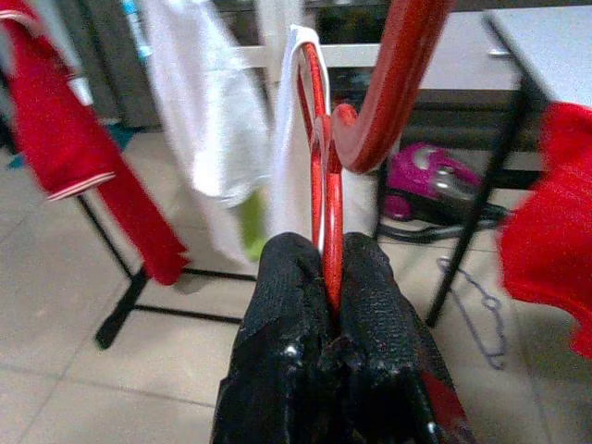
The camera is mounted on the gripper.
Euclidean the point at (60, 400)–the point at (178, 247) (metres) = 0.448
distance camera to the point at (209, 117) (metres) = 0.473
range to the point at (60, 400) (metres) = 0.892
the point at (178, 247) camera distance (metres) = 0.945
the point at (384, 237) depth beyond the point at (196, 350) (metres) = 0.257
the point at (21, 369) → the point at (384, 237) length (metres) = 1.062
